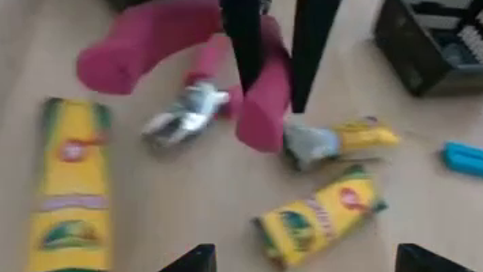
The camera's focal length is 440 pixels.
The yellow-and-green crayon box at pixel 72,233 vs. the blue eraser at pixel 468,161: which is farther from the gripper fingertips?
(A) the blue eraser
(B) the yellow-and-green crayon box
A
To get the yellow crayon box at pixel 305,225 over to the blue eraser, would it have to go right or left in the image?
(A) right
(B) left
A
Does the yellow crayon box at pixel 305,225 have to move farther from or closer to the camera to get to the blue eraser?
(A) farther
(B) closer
A
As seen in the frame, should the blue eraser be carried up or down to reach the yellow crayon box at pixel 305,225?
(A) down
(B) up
A
